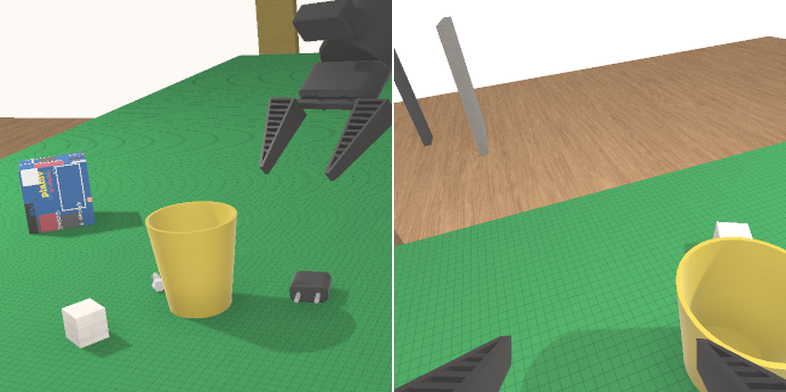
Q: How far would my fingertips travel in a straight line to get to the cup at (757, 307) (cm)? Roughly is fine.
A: 17 cm
